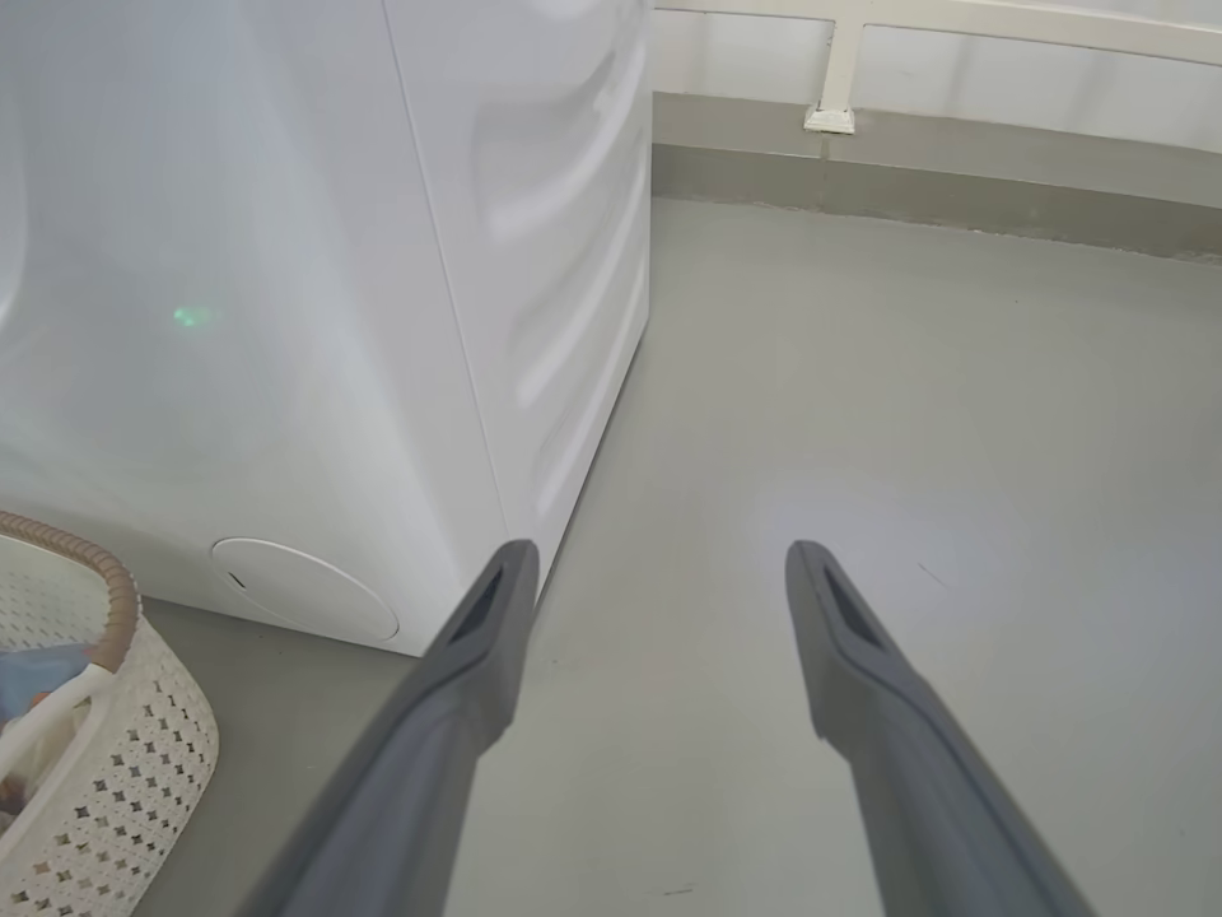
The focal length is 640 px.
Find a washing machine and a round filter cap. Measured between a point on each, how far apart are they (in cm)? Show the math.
Washing machine: at (209, 255), depth ≈ 18.4 cm
Round filter cap: at (304, 587), depth ≈ 33.9 cm
Gap in the image plane ≈ 14.0 cm
Depth gap = 33.9 - 18.4 = 15.5 cm
Straight-line distance = sqrt(gap in the image plane^2 + depth gap^2) = sqrt(14.0^2 + 15.5^2) = 20.9 cm
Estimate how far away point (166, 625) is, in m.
0.415
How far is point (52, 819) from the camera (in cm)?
23.8
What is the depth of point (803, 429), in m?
0.565
